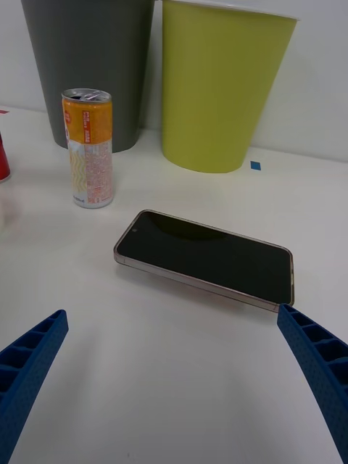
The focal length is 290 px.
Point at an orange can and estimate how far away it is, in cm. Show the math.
Position in the image: (89, 148)
Opposite edges: (86, 88), (88, 208)
Apparent span = √((88 − 86)² + (208 − 88)²) = 120 px
Physical span ≈ 13.9 cm
Distance from the camera = focal length × physical span / apparent span = 290 × 13.9 / 120 = 33.6 cm
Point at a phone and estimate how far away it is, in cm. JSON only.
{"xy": [206, 255], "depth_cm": 26.7}
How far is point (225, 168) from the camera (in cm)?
49.7
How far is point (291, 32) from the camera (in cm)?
39.3
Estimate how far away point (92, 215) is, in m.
0.358
